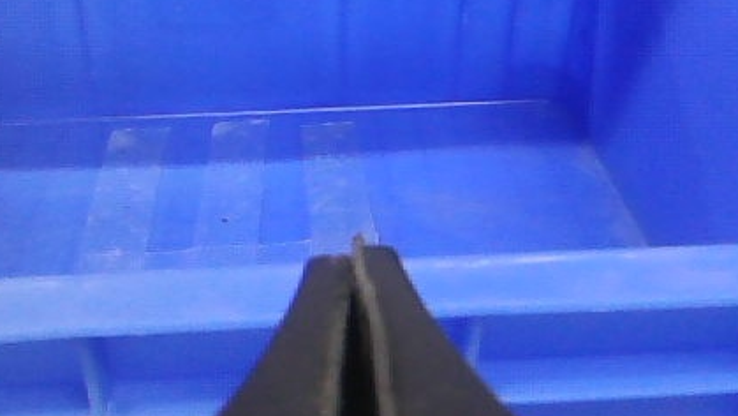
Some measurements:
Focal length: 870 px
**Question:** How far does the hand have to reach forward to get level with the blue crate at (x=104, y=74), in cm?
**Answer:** 34.6 cm.

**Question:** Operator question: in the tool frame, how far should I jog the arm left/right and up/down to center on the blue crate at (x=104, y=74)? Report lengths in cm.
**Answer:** Left 13.2 cm / down 9.2 cm.

